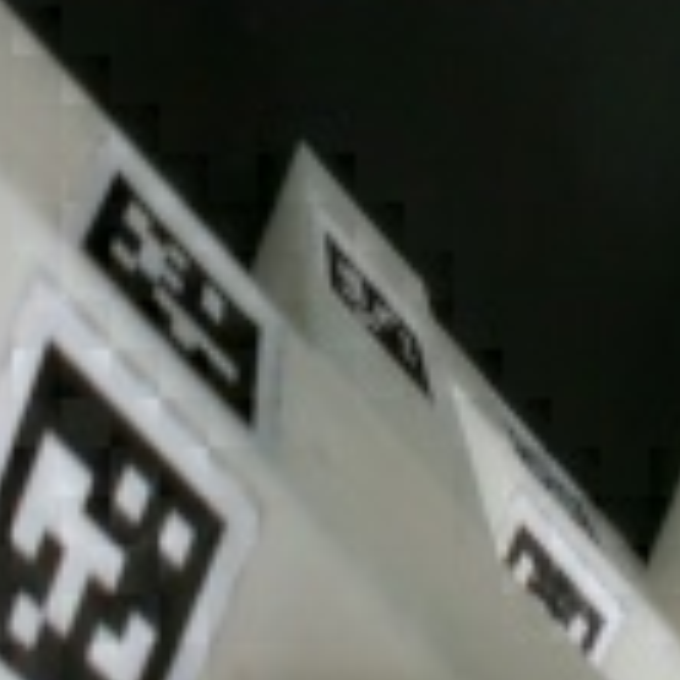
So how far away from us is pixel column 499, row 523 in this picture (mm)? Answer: 183 millimeters
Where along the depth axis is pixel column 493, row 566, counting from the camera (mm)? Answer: 128 millimeters
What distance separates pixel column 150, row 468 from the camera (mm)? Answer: 94 millimeters
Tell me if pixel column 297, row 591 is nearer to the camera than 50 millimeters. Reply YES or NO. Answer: NO
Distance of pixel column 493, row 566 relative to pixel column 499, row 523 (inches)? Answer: 2.2 inches
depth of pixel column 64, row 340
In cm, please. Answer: 9.1 centimeters
